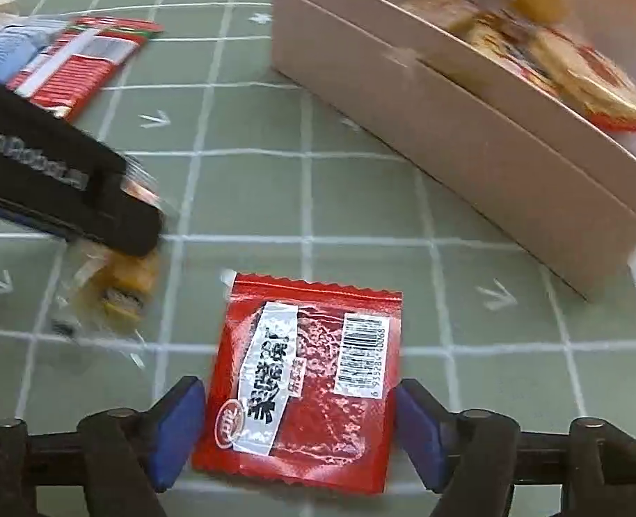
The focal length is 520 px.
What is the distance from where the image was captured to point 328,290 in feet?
0.502

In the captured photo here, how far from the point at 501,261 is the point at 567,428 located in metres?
0.073

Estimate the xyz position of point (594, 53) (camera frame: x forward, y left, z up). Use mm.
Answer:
(263, -167, 123)

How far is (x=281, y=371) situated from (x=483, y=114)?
0.117m

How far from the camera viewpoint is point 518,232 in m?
0.204

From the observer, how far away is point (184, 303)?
18.7cm

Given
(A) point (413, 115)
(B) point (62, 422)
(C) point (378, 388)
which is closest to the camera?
(C) point (378, 388)

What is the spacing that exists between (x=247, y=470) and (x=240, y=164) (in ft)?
0.457

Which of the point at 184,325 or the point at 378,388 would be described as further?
the point at 184,325

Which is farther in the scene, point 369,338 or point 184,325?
point 184,325

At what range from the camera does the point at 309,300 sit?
0.150 metres

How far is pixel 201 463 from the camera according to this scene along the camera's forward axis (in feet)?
0.437

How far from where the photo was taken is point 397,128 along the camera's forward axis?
221mm

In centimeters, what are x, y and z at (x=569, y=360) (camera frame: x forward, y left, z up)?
(18.1, -9.8, -3.9)

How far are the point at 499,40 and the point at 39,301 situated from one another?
264 millimetres

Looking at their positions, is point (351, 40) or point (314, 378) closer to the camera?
point (314, 378)

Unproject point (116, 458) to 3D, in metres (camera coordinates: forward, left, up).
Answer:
(0.073, 0.031, -0.031)

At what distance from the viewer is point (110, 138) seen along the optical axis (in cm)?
23.3

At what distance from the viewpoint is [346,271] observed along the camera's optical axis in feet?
0.651

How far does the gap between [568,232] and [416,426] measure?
111 mm

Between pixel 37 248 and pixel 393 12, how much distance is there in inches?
6.85

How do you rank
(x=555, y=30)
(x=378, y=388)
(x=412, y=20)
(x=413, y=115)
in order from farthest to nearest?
(x=555, y=30)
(x=413, y=115)
(x=412, y=20)
(x=378, y=388)

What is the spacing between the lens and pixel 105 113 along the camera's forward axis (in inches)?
9.58
